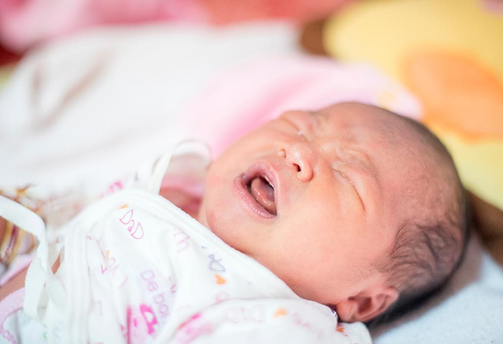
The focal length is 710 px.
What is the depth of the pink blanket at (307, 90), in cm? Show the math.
Edges: (187, 126), (400, 87)
Actual size ~ 13.6 cm
Size in the image = sqrt((400 - 187)**2 + (126 - 87)**2) = 217 px
Distance from the camera = focal length * actual size / size in the image = 710 * 13.6 / 217 = 44.5 cm
